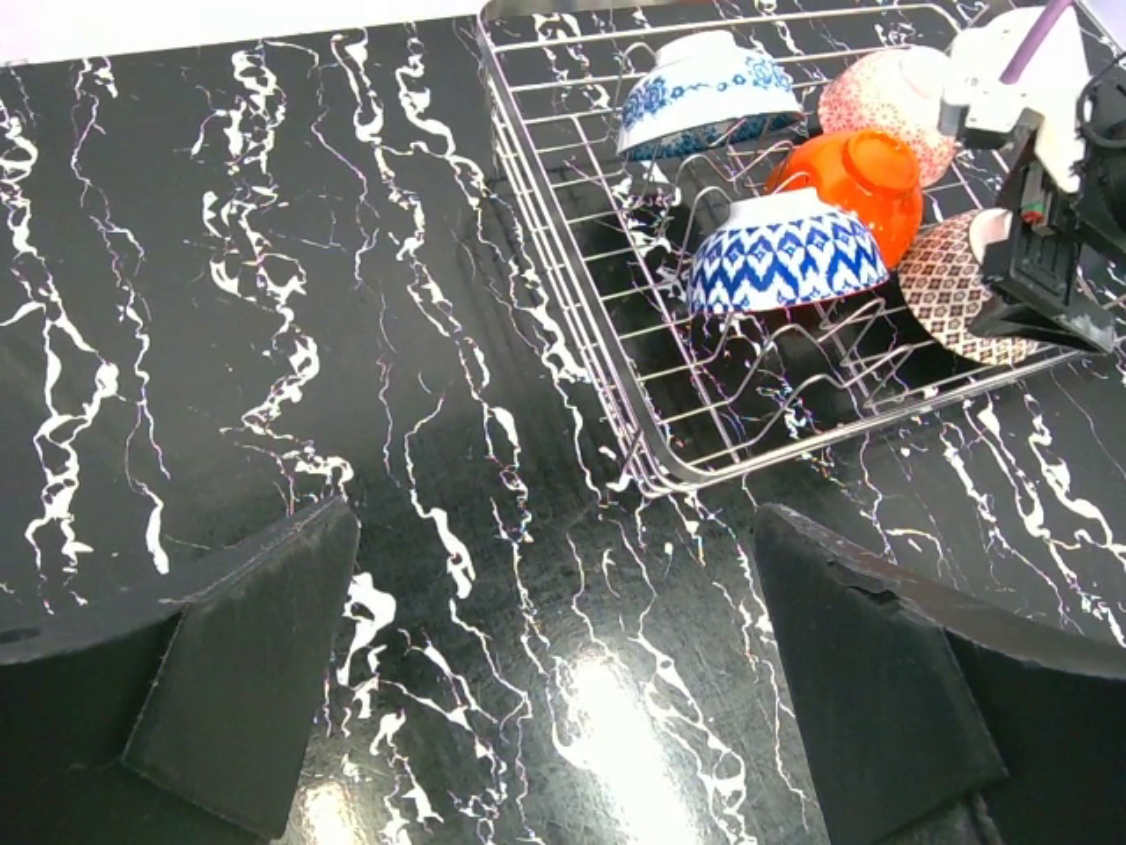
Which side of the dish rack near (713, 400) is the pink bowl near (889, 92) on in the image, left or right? Right
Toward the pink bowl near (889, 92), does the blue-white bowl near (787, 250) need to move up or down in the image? Up
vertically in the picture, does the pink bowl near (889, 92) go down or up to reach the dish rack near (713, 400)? Down
